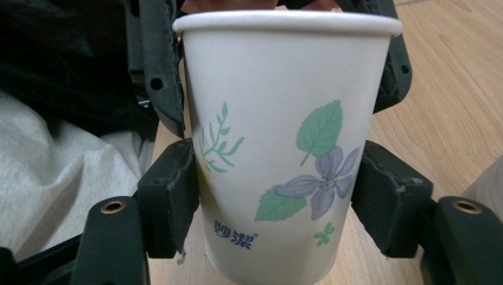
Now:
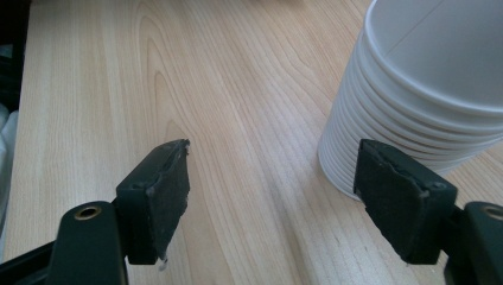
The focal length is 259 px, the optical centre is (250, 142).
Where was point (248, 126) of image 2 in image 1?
hidden
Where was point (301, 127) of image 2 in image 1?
hidden
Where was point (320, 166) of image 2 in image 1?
hidden
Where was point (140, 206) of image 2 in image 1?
on the gripper
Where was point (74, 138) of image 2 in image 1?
hidden
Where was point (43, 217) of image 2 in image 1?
hidden
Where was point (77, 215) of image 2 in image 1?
on the gripper
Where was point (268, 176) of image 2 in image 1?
[367, 256]
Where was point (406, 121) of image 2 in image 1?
out of view
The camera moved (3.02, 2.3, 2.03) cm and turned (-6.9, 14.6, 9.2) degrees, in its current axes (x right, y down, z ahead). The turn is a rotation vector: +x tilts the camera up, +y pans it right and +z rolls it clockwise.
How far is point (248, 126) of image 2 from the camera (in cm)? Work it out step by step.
In image 1: hidden, so can't triangulate
Depth by eye ≈ 20.5 cm
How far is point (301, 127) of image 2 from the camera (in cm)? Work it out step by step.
In image 1: hidden, so can't triangulate
Depth by eye ≈ 20.1 cm
